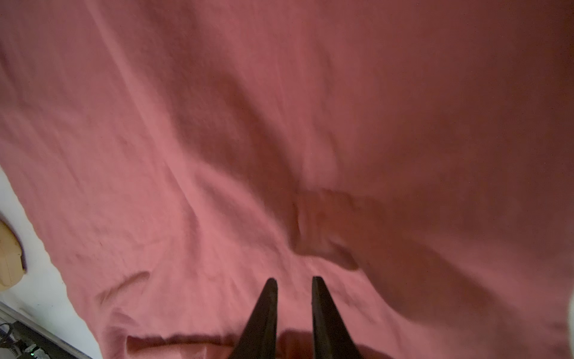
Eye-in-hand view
**Is the gap between the camera and the spot at (516, 65) smaller than 3.2 cm? True or false?**
false

**Estimate the camera's range to the spot at (320, 34).**
Approximately 8.6 cm.

**Give me the range from the camera to the spot at (298, 192).**
Close to 11.4 cm.

**For this image, determine the depth of the spot at (210, 79).**
It's about 10.0 cm away.

**Please report the distance between the lens and the spot at (429, 95).**
Around 8.2 cm.

**Distance of the spot at (96, 141) from the lens?**
Depth: 14.7 cm.

